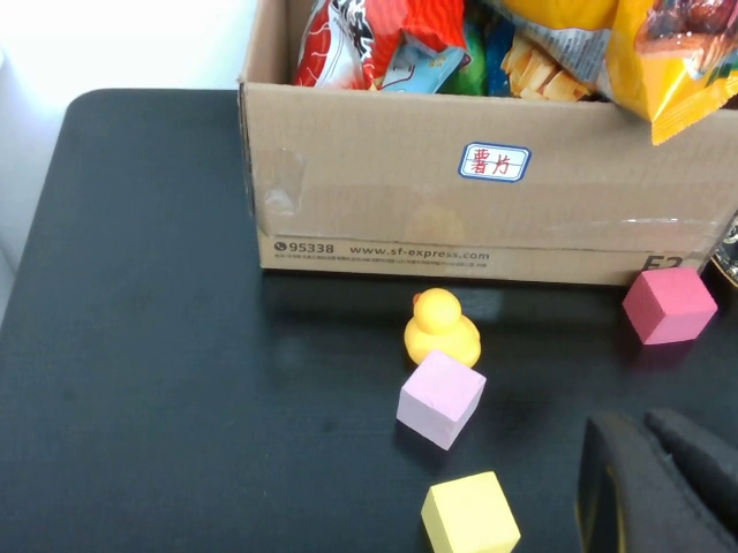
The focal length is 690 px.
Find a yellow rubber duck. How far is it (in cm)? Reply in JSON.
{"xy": [441, 328], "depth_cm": 43.8}
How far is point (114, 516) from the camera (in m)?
0.380
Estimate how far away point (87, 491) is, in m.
0.389
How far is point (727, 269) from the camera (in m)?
0.514
